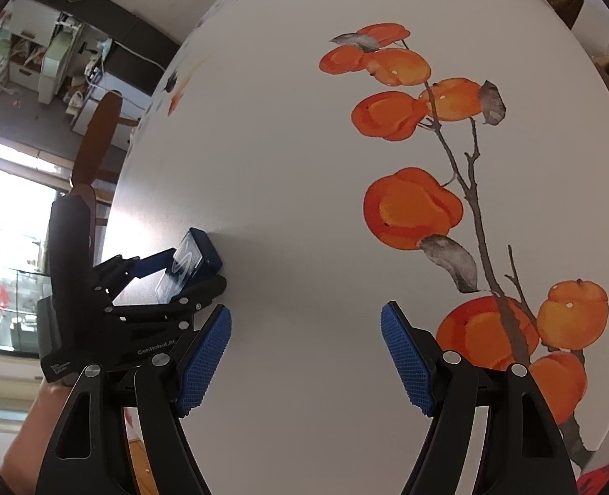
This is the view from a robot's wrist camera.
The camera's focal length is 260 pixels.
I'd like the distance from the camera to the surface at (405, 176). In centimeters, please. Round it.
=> 16
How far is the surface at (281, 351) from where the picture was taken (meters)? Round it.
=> 0.18
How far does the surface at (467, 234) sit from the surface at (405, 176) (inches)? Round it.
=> 2
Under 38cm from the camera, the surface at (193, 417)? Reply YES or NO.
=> YES
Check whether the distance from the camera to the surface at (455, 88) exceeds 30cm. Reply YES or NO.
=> NO
